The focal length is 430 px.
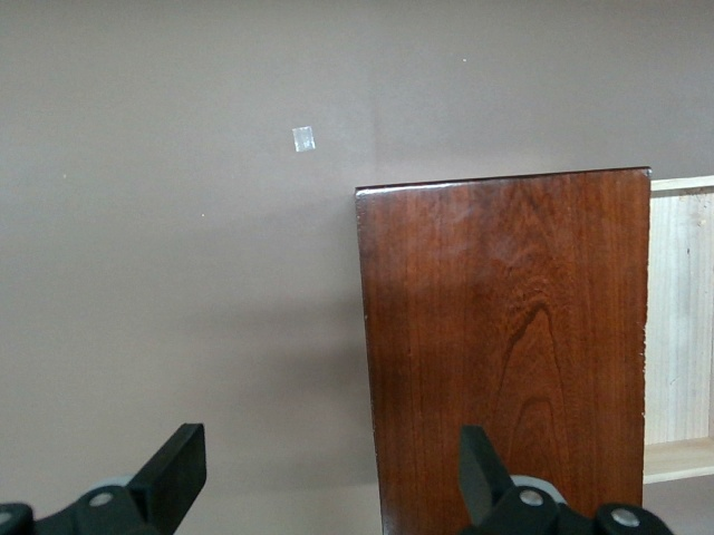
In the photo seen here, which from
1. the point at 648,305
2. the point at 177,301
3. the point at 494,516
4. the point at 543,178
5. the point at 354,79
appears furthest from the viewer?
the point at 177,301

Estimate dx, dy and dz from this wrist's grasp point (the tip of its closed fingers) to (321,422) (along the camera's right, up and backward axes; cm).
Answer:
(-4.5, -15.3, -45.3)

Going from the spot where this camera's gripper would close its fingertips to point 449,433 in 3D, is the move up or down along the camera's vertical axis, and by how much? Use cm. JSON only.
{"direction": "down", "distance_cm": 8.6}

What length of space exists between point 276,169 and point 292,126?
0.195ft

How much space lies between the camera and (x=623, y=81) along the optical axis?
556 mm

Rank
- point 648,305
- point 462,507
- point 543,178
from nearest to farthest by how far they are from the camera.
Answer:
point 543,178, point 462,507, point 648,305

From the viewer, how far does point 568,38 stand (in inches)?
21.52

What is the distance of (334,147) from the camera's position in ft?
1.834

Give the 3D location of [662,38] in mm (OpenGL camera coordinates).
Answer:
(386, 300, -550)

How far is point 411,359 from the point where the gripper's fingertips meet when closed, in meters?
0.230

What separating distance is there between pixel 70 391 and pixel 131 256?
21.5 centimetres

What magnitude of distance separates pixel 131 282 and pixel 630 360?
1.940 feet

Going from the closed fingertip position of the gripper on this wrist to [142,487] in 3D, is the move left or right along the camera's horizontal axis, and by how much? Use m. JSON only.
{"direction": "left", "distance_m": 0.048}

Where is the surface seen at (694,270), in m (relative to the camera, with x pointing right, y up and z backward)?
(0.376, 0.002, -0.482)

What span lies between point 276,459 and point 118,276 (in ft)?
1.107

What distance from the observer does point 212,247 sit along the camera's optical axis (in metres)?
0.575

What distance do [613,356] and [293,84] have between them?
0.472 m

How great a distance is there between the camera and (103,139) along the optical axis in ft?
1.801

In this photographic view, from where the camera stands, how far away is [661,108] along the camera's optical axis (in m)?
0.562

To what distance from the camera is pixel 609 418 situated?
40.2 cm

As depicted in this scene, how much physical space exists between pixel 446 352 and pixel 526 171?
12.20 inches

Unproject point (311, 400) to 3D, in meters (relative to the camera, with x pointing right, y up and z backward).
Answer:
(-0.069, -0.182, -0.612)

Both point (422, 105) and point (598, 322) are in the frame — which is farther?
point (422, 105)

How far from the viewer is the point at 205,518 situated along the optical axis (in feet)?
2.084

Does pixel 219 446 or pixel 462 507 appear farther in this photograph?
pixel 219 446

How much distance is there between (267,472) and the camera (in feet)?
2.055
